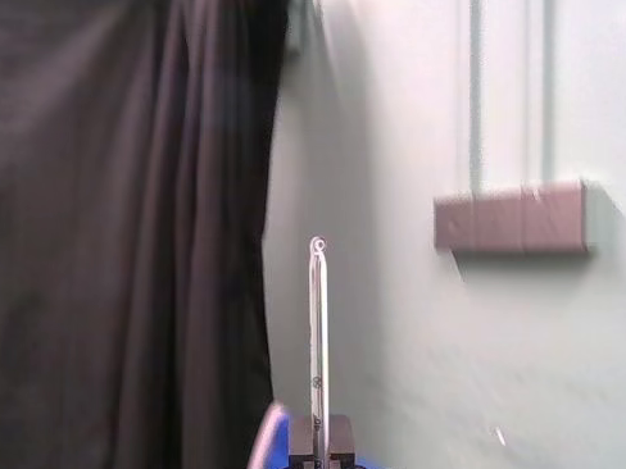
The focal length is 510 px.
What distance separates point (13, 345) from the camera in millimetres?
1129

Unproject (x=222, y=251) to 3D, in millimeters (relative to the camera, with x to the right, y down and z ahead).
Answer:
(-184, 36, 1020)

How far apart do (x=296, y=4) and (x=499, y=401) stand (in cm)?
113.9

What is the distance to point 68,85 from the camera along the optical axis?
46.80 inches

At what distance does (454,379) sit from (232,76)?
0.756 meters

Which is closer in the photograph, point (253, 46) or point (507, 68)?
point (507, 68)

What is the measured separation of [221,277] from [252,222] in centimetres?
17.6

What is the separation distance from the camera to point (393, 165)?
103.7 centimetres

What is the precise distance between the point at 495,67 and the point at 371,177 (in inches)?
13.72

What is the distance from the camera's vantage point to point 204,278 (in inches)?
38.61

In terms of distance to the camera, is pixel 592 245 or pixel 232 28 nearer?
pixel 592 245

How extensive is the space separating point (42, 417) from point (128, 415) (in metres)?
0.263

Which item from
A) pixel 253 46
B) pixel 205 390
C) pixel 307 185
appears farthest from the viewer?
pixel 307 185

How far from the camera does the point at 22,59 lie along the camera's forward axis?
1.181 metres

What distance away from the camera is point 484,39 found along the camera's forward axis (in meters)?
0.848

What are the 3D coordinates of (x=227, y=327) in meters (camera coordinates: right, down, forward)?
(-0.177, 0.193, 1.035)

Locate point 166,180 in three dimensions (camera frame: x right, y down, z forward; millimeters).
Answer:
(-330, -122, 1122)

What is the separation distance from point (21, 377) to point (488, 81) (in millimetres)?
1160

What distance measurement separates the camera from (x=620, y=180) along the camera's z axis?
65.4cm

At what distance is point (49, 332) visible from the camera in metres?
1.145

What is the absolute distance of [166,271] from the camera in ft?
3.573

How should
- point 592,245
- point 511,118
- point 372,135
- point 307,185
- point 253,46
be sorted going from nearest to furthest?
point 592,245
point 511,118
point 372,135
point 253,46
point 307,185
